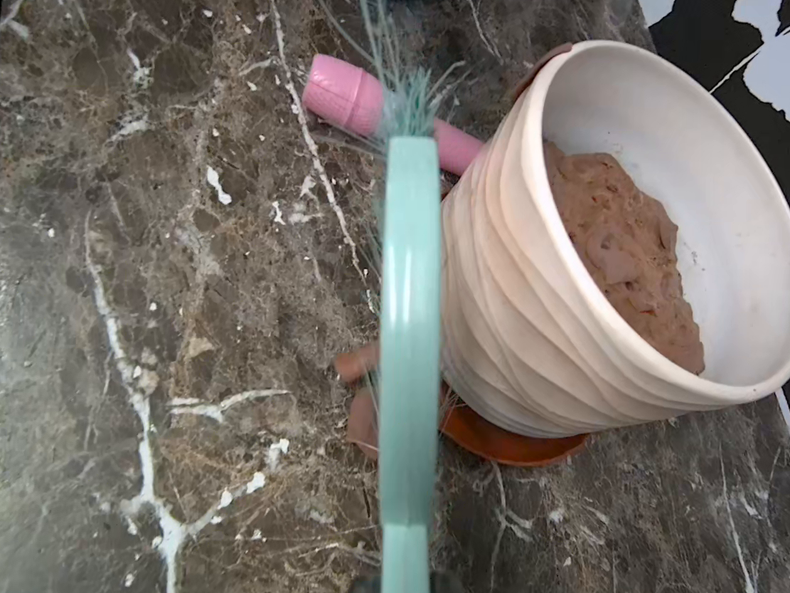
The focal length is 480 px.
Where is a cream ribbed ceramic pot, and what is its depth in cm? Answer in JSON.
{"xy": [550, 365], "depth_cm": 24.6}
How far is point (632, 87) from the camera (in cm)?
30.5
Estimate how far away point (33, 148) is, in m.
0.304
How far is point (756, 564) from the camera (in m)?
0.430
